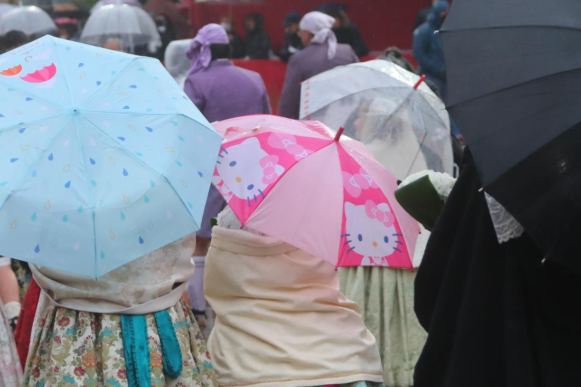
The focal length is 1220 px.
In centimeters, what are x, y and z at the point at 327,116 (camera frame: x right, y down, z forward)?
(18, -39, 609)

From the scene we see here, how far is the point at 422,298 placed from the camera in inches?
117

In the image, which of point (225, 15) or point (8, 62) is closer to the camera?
point (8, 62)

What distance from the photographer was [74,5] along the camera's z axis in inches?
995

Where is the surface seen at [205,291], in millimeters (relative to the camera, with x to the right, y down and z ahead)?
(-290, 336, 4176)

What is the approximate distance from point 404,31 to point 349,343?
63.4 feet

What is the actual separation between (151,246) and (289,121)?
0.90m

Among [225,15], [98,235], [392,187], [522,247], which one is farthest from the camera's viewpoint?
[225,15]

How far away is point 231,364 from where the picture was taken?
400 cm

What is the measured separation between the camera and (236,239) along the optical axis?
400 cm

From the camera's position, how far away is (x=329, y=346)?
4070 mm

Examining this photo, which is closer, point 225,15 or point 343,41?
point 343,41

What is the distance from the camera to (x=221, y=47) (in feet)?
26.9

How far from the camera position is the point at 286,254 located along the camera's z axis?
4.00 metres

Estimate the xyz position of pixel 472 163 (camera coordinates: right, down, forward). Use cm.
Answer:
(41, -7, 277)

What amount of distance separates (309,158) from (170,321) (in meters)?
0.66

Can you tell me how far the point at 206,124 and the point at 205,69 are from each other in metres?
4.72

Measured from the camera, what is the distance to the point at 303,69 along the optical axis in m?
9.61

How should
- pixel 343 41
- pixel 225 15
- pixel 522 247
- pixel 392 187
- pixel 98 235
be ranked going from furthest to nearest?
pixel 225 15, pixel 343 41, pixel 392 187, pixel 98 235, pixel 522 247

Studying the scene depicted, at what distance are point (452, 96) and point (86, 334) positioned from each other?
1.57m

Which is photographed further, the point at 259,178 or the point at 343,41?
the point at 343,41

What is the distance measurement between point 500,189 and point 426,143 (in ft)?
11.6

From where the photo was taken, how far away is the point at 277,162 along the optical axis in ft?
12.4
